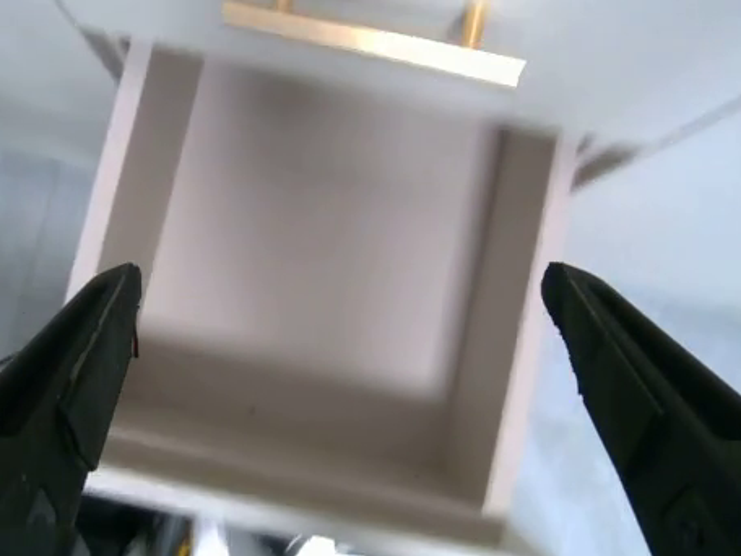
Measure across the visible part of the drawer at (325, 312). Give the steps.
Physical span ≈ 35.1 cm
Endpoints: (75, 261), (537, 357)
Span in pixels = √((537 − 75)² + (357 − 261)²) = 472 px
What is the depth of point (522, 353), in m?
0.405
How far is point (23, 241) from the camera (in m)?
0.893
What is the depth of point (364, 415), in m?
0.532
